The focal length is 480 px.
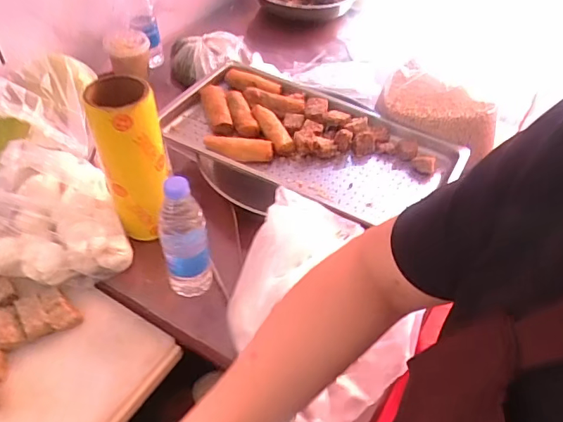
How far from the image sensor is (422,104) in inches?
34.45

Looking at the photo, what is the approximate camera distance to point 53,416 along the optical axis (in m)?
0.655

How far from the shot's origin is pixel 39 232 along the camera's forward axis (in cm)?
73.3

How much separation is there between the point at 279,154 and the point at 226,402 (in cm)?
59.9

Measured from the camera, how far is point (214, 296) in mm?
766

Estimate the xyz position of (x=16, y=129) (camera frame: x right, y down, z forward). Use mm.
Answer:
(-465, -143, 878)

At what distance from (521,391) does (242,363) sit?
0.203 metres

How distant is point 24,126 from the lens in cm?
87.6

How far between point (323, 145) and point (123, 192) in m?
0.359

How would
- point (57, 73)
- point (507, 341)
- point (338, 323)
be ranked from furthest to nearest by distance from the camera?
point (57, 73), point (338, 323), point (507, 341)

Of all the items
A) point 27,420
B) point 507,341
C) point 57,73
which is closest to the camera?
point 507,341

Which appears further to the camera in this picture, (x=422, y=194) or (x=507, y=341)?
(x=422, y=194)

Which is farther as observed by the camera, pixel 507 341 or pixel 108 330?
pixel 108 330

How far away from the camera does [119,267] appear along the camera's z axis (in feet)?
2.637

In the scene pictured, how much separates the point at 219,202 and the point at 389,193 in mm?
296

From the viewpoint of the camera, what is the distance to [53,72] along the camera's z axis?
3.100 feet

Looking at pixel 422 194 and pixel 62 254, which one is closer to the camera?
pixel 62 254

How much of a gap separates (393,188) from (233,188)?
0.281m

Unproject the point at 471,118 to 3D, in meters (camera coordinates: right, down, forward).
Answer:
(0.347, -0.169, 0.861)

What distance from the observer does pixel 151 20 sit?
1.153 metres

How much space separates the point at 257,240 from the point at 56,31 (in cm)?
78.7

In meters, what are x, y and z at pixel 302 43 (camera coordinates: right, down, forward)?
(0.054, -0.433, 1.245)

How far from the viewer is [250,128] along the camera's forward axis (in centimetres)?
92.3
